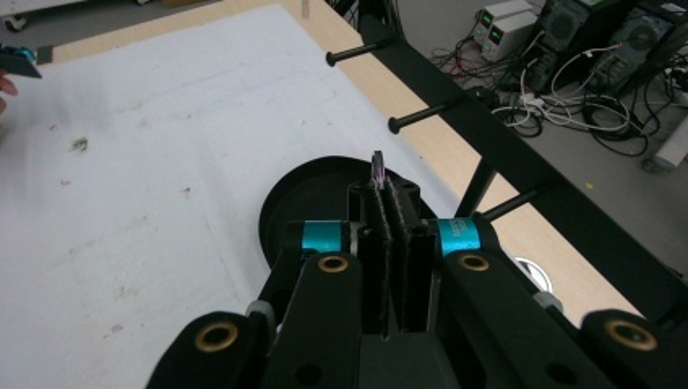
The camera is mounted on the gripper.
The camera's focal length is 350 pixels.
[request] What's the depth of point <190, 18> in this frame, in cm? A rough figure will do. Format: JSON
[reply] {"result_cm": 59}
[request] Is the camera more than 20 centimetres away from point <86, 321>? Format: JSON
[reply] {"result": true}
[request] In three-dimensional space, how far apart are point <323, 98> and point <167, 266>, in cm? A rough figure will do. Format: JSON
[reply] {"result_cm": 28}
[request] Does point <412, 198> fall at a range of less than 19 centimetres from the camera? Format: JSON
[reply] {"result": true}
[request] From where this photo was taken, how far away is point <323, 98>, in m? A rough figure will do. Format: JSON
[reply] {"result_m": 0.47}
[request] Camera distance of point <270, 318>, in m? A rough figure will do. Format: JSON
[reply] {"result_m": 0.07}
